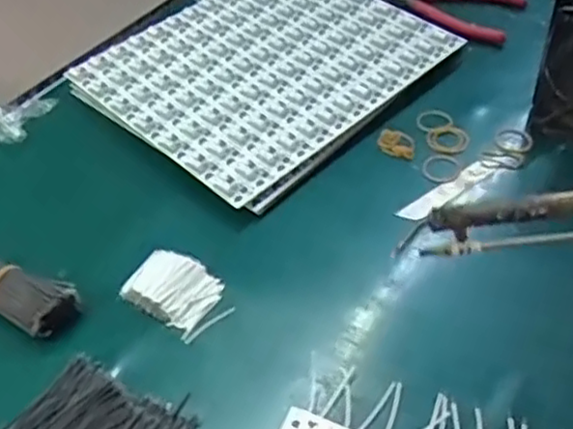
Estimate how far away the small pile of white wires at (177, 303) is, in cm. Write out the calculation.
Opposite edges: (144, 260), (226, 317)
Actual size ≈ 7.0 cm
Size in the image = √((226 - 144)² + (317 - 260)²) = 100 px
Focal length ≈ 690 px
Depth = focal length · actual size / size in the image = 690 · 7.0 / 100 = 48.3 cm
